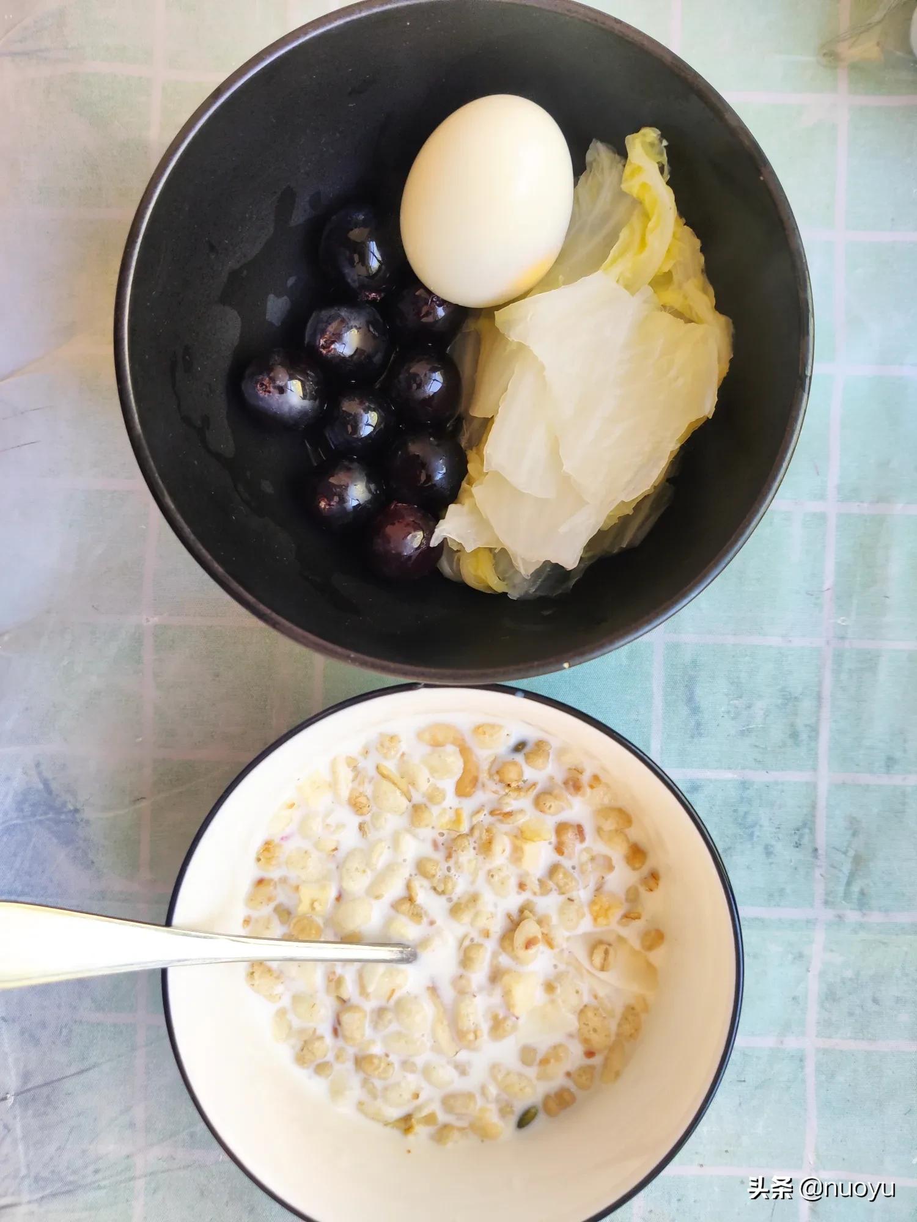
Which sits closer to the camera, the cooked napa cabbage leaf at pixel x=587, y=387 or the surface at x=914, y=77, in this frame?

cooked napa cabbage leaf at pixel x=587, y=387

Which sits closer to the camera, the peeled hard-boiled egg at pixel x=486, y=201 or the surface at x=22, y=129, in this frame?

peeled hard-boiled egg at pixel x=486, y=201

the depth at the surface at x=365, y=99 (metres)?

0.345

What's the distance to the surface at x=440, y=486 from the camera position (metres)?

0.353

